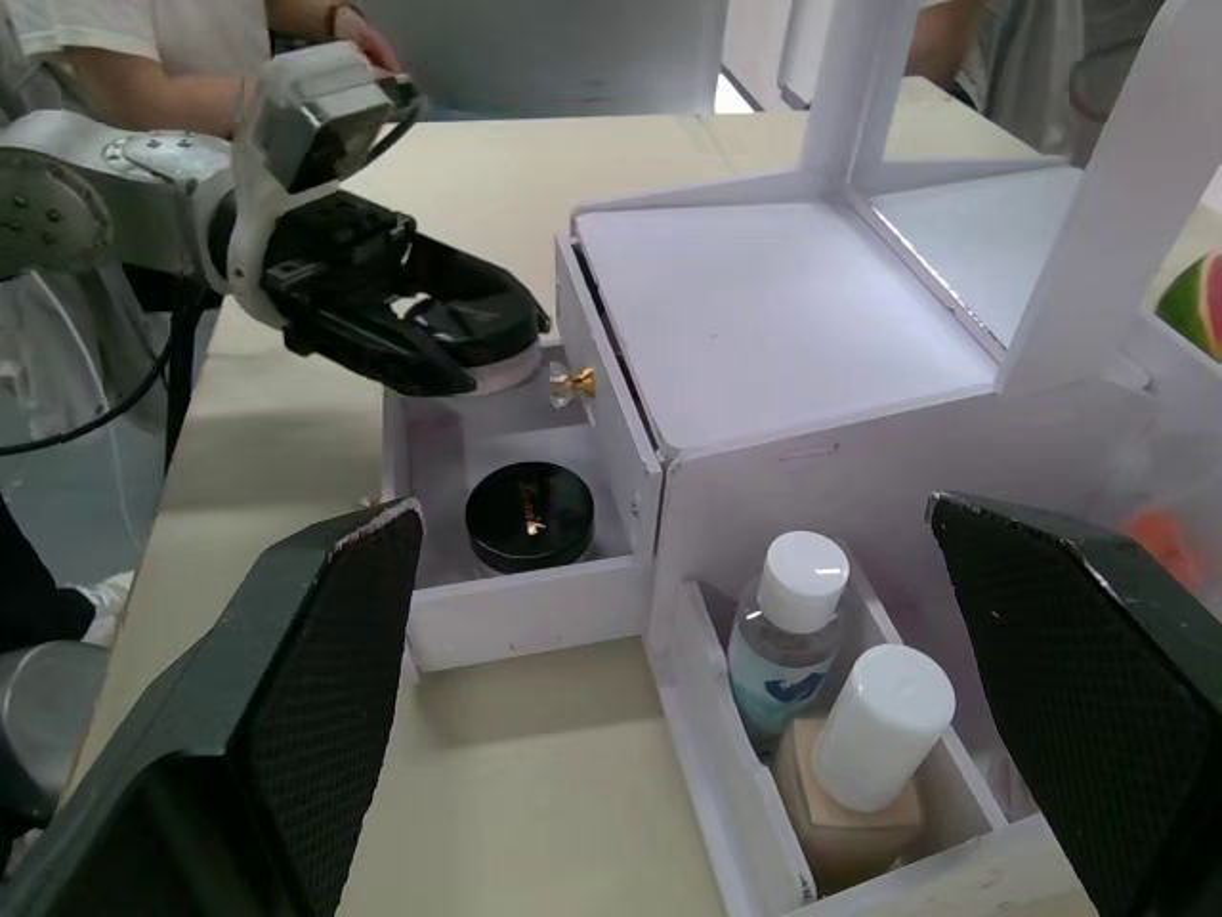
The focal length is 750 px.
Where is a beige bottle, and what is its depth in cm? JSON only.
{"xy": [846, 765], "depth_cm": 19.0}
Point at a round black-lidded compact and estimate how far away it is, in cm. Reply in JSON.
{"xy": [531, 507], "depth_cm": 30.9}
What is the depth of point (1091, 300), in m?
0.217
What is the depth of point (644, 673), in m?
0.308
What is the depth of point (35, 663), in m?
0.402
